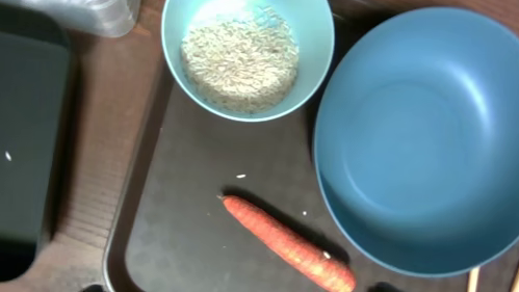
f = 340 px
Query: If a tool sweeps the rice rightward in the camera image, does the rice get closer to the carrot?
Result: Yes.
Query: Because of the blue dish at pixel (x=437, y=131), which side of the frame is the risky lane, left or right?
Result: Right.
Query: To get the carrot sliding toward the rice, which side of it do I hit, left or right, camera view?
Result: Right.
